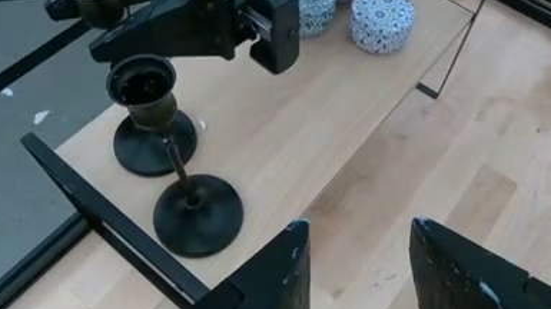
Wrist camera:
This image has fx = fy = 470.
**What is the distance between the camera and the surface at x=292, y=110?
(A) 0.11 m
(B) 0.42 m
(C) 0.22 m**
B

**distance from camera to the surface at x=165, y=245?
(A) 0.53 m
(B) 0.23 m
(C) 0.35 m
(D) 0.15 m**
C

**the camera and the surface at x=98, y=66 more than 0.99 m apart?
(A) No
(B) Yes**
B

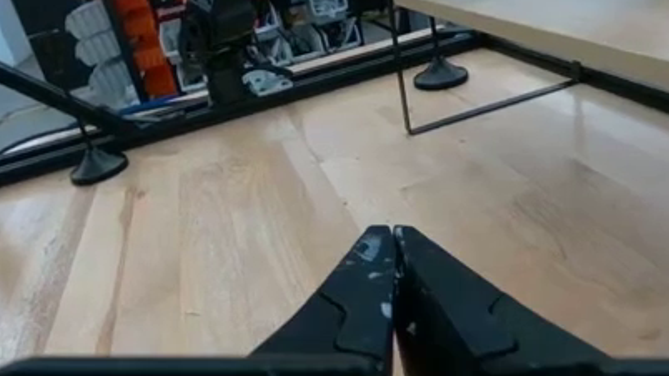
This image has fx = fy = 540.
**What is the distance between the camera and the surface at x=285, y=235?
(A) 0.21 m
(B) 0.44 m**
B

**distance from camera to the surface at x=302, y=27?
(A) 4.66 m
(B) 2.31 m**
B

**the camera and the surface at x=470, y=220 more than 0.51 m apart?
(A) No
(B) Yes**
A

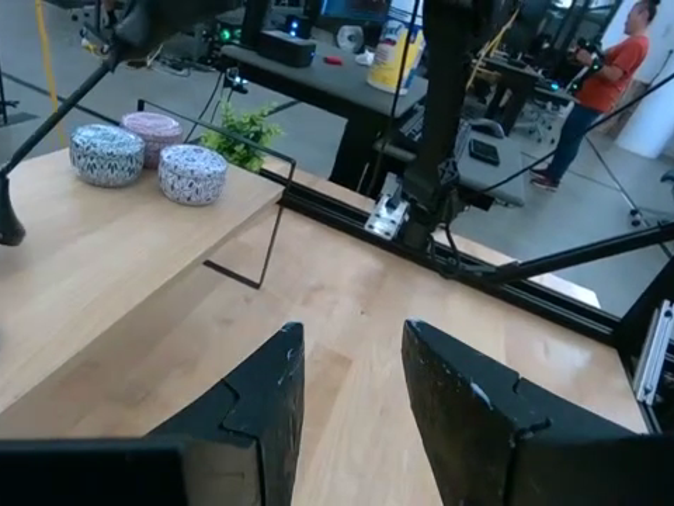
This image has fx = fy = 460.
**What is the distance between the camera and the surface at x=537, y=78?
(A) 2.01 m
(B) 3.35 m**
B

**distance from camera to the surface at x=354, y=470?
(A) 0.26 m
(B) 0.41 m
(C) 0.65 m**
B

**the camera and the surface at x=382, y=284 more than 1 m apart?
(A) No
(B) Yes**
A

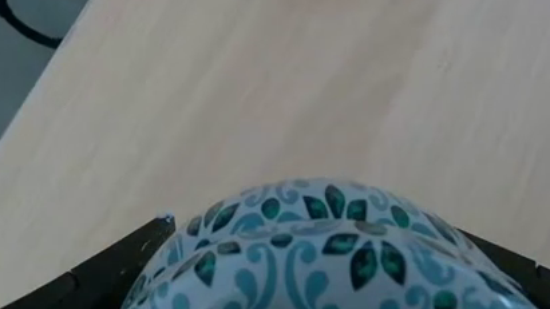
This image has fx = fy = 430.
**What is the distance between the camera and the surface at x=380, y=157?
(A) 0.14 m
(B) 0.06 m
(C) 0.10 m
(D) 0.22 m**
A

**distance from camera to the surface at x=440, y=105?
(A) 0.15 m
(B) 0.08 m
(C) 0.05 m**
A

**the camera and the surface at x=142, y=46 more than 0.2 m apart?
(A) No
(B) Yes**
A

